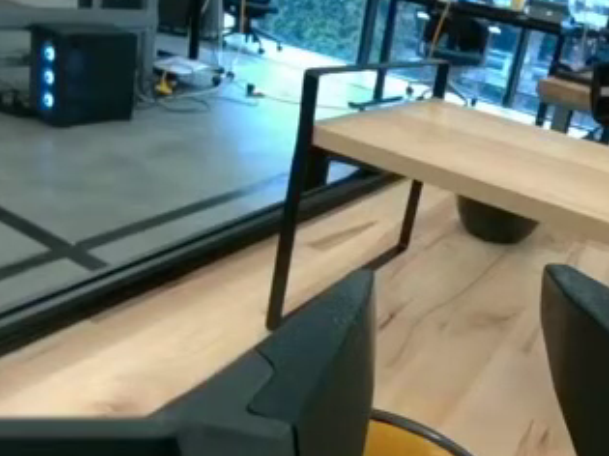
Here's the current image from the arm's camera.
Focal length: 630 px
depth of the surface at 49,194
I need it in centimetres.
Approx. 259.8 cm
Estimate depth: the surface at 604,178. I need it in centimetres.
Approx. 36.4 cm
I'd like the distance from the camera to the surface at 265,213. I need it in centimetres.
Approx. 57.9 cm
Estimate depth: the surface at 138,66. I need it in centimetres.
Approx. 364.0 cm
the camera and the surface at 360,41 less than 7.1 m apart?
Yes
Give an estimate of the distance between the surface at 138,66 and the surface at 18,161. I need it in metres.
Approx. 1.032 m
